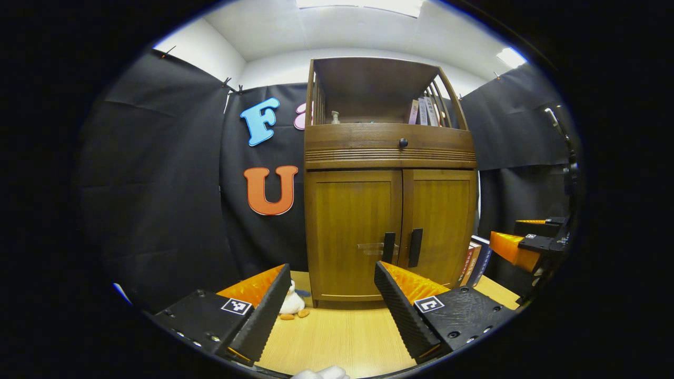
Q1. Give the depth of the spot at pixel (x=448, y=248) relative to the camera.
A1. That's 16.6 in.

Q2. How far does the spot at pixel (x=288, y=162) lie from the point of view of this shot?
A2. The spot at pixel (x=288, y=162) sits about 34.2 in away.

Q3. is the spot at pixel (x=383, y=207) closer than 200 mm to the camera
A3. no

